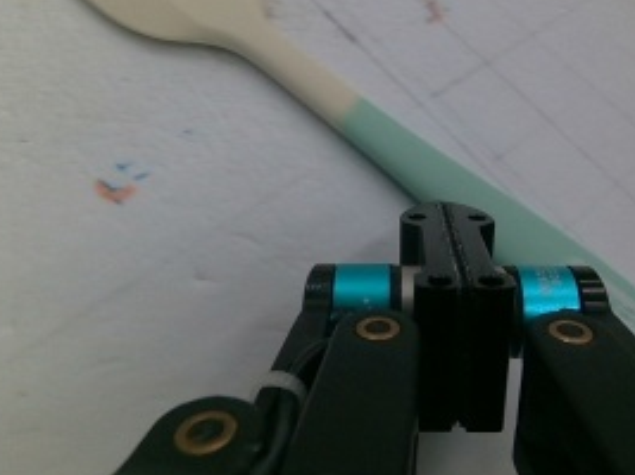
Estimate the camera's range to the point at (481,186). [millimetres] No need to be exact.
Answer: approximately 119 mm
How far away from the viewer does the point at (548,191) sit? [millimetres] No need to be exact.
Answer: approximately 122 mm
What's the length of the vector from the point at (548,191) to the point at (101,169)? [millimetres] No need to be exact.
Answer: approximately 105 mm
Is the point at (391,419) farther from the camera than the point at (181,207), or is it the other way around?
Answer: the point at (181,207)
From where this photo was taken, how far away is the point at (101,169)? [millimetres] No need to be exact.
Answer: approximately 123 mm
